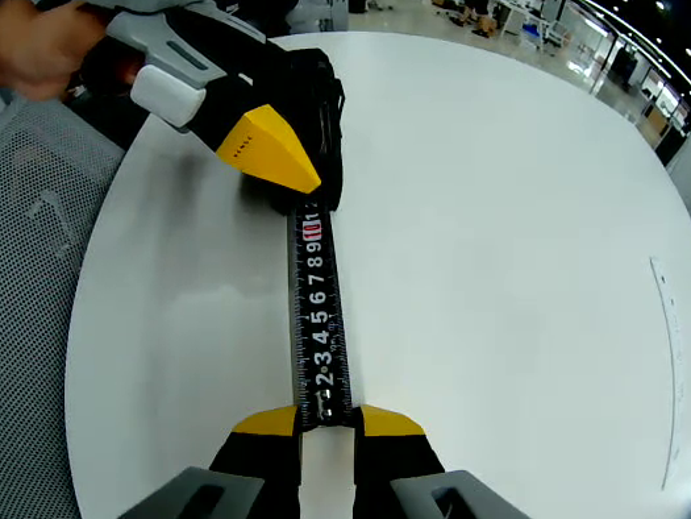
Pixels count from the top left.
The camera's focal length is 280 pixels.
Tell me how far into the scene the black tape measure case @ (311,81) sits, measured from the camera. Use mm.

Looks like 133 millimetres.

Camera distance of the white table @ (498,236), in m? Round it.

It's roughly 0.16 metres from the lens.

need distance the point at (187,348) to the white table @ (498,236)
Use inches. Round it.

About 8 inches, straight-line.

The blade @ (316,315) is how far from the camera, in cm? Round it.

Looks like 12 centimetres.

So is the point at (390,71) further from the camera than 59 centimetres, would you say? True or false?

False.

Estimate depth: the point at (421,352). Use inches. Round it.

Around 5 inches.

